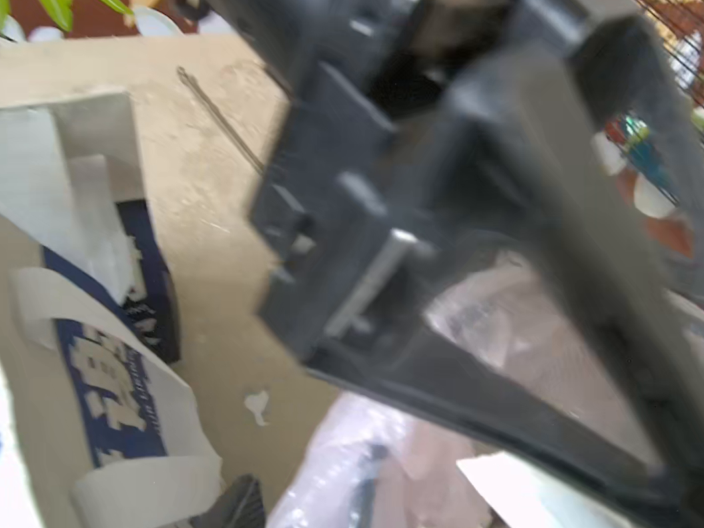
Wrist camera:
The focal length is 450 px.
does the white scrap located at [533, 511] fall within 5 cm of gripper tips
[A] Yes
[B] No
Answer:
[A] Yes
